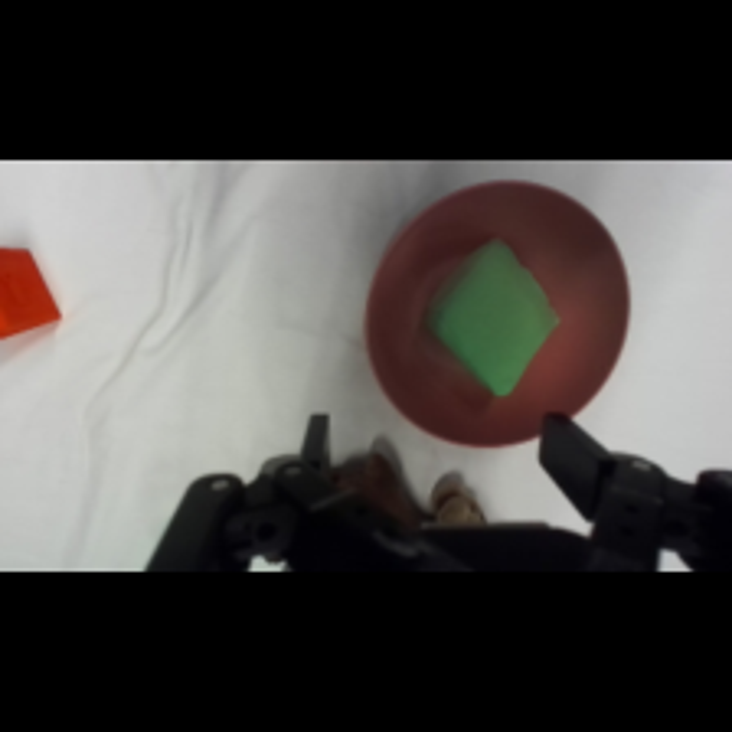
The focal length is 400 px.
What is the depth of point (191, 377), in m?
0.318
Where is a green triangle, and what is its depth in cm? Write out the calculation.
Position in the image: (495, 318)
Opposite edges: (458, 279), (535, 355)
Span in pixels = sqrt((535 - 458)**2 + (355 - 279)**2) = 108 px
Actual span ~ 7.8 cm
Distance = focal length * actual span / span in pixels = 400 * 7.8 / 108 = 28.9 cm
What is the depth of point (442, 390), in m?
0.307
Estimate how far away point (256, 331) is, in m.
0.312
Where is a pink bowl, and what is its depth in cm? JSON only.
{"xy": [406, 374], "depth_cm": 30.0}
